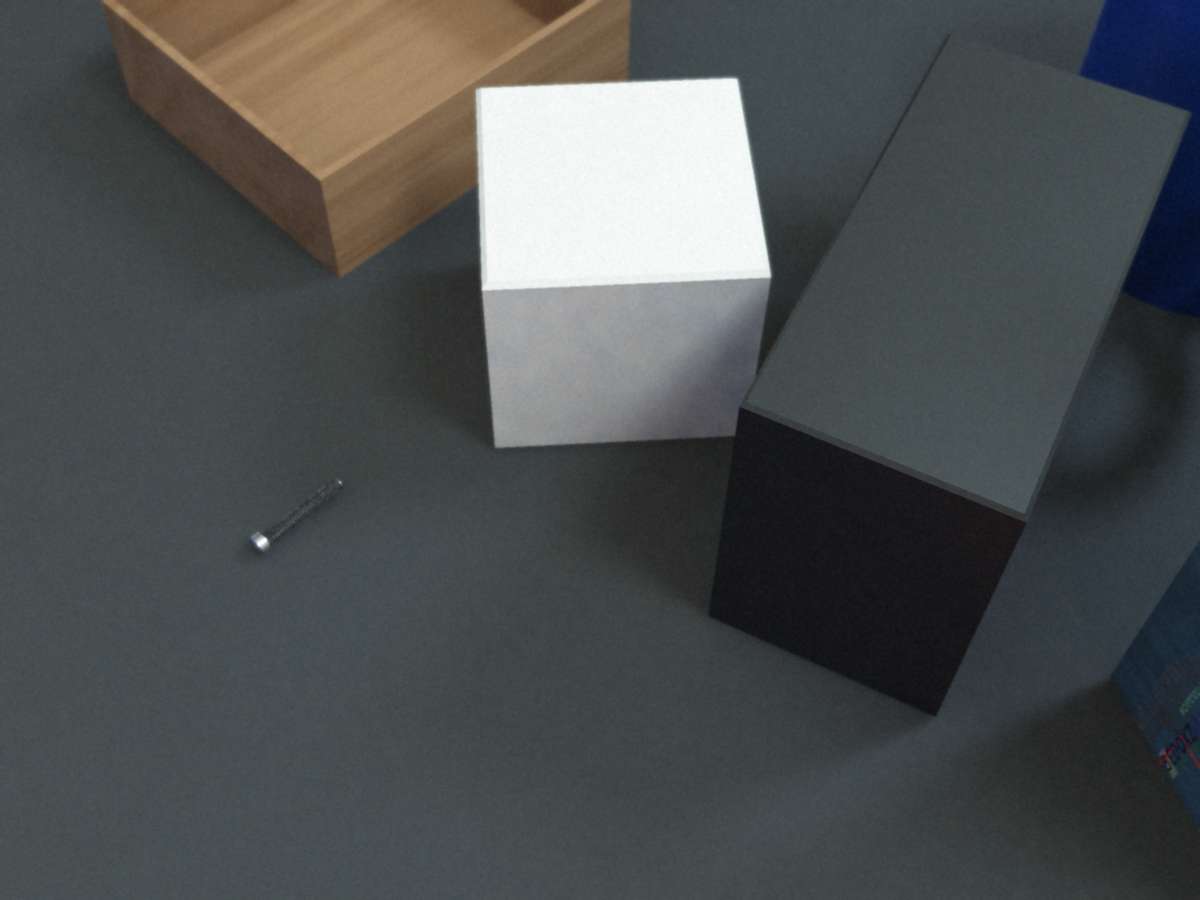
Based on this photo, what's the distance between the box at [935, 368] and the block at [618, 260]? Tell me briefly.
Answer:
6.6cm
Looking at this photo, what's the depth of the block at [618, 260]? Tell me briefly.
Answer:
Roughly 27.8cm.
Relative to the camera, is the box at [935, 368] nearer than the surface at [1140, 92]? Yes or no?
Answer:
Yes
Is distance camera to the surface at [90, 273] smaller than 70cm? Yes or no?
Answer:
Yes
